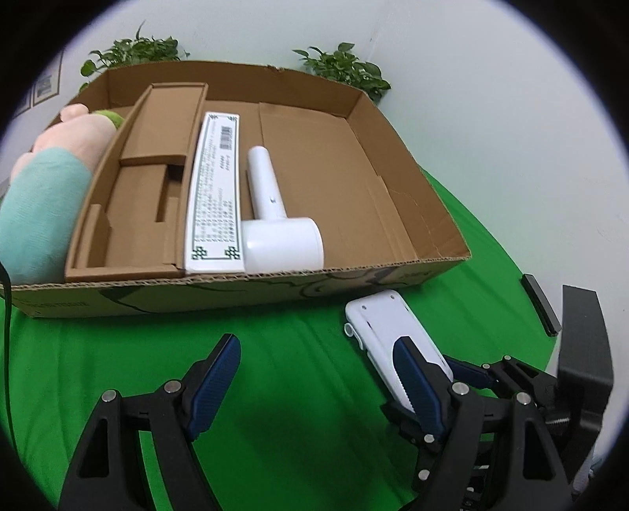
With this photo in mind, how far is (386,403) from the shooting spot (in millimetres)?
159

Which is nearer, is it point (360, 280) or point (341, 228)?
point (360, 280)

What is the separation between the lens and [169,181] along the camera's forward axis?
189 millimetres

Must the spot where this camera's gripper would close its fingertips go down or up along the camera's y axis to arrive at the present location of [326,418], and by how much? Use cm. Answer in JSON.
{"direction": "down", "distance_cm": 6.9}

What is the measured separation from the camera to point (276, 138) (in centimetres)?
29.5

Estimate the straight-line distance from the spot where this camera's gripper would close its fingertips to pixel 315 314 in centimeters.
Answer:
7.1

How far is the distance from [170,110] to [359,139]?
0.977 feet

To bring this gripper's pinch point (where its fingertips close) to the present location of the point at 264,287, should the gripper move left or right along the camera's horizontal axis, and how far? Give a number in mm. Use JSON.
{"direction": "left", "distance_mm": 32}

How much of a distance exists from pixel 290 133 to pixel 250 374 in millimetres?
316

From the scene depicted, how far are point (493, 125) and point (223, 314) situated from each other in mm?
791

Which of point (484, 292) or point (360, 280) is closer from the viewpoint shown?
point (360, 280)

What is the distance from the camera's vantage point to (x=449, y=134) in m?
0.61

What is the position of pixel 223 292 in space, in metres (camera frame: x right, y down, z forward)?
(-0.056, 0.013, 0.139)

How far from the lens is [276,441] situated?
0.416ft

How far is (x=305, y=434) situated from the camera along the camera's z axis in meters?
0.14

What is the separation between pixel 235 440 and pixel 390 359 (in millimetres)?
126

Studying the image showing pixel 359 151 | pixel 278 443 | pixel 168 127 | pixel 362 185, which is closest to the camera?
pixel 278 443

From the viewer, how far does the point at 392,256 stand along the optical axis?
0.873 ft

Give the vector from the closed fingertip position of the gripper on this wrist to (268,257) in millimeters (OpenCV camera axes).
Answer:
(-31, -44, 27)

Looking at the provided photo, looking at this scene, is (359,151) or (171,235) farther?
(359,151)

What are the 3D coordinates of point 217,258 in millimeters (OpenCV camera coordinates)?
(-56, -7, 131)

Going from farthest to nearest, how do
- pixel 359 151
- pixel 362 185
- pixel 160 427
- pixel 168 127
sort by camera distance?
1. pixel 359 151
2. pixel 362 185
3. pixel 168 127
4. pixel 160 427

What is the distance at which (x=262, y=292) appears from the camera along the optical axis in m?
0.15

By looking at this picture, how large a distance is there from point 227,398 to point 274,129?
13.13 inches

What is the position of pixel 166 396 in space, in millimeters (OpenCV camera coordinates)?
(-51, 43, 63)

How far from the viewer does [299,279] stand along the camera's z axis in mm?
148

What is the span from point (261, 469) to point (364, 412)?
86 millimetres
